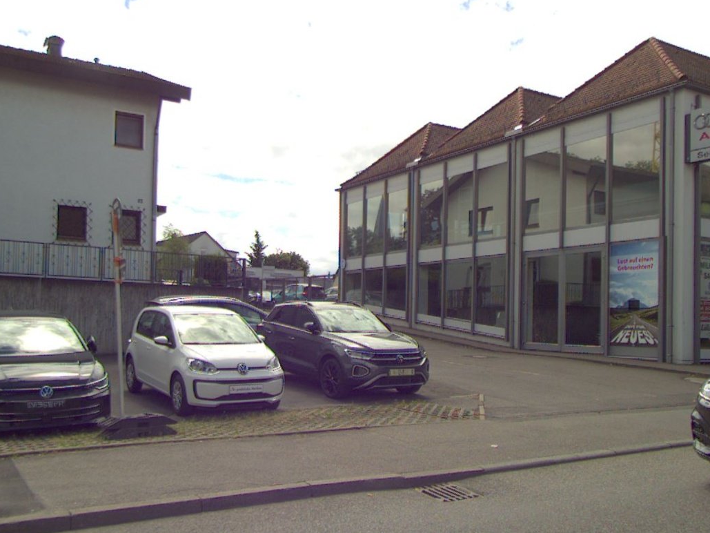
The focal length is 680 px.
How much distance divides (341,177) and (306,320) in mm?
18175

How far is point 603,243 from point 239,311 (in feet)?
37.8

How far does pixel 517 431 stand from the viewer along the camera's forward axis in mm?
8144

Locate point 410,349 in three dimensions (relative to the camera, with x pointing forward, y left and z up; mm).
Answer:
(11762, -934, -1372)

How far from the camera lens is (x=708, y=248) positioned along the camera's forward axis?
701 inches

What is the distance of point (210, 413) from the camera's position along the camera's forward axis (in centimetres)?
841

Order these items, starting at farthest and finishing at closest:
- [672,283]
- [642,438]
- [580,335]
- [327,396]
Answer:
1. [580,335]
2. [672,283]
3. [327,396]
4. [642,438]

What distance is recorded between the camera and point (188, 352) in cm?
949

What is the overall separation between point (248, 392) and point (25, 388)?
320 centimetres

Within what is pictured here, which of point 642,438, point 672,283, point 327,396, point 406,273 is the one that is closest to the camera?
point 642,438

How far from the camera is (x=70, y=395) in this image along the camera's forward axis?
25.8 feet

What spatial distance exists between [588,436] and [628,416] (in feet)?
5.25

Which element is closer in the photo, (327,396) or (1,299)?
(327,396)

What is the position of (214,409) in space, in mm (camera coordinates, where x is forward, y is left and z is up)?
(8829, 1868, -1834)

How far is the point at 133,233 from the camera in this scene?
2022 cm

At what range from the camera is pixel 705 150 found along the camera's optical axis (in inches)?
670

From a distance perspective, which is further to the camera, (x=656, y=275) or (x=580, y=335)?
(x=580, y=335)

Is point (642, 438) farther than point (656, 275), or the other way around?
point (656, 275)

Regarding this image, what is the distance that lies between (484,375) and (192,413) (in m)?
6.64

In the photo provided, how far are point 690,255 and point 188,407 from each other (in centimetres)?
1345

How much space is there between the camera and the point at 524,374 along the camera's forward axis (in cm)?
1357

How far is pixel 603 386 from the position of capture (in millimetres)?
12440

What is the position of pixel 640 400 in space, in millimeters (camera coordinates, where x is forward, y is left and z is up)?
(10925, -4394, -2011)
